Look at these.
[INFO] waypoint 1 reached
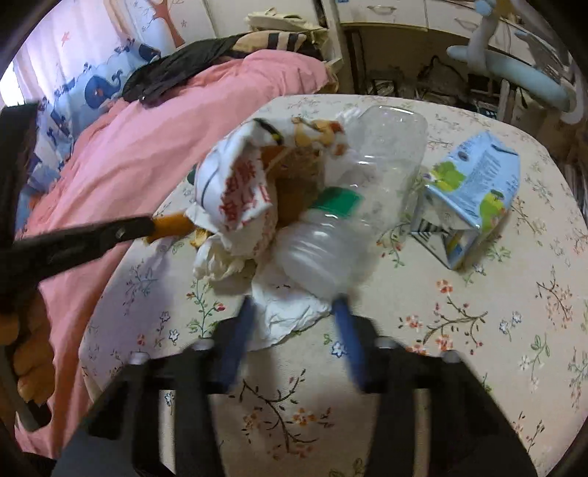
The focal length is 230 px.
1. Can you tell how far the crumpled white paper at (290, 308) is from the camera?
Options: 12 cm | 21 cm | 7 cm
12 cm
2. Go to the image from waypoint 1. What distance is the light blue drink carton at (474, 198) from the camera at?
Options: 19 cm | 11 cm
11 cm
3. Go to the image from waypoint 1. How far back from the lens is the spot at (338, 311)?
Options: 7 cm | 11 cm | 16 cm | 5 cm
11 cm
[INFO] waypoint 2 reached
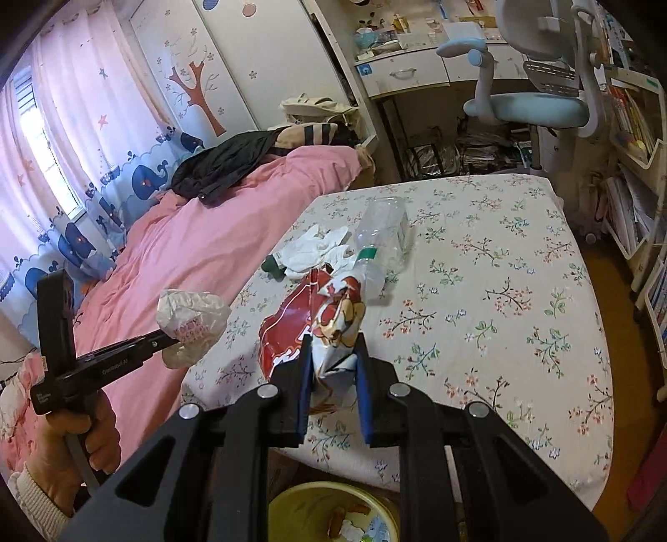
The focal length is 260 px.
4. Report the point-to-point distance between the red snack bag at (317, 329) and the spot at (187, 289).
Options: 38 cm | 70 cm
38 cm
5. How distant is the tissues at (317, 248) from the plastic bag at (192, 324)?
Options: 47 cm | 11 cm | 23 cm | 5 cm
23 cm
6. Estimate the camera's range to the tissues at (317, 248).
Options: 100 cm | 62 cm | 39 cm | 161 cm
39 cm
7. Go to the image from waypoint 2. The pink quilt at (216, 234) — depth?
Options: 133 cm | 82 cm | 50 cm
50 cm
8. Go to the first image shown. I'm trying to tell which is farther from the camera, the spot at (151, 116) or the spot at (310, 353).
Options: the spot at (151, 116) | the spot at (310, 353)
the spot at (151, 116)
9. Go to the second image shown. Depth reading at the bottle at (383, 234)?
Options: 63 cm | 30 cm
30 cm
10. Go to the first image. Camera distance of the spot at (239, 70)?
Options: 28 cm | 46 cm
46 cm
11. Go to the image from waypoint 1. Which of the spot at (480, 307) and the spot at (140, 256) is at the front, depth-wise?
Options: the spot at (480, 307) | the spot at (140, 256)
the spot at (480, 307)
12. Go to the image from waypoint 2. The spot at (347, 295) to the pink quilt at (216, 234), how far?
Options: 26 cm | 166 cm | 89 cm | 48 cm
48 cm
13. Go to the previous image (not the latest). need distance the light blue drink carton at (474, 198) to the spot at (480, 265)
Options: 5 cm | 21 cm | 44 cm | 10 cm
5 cm
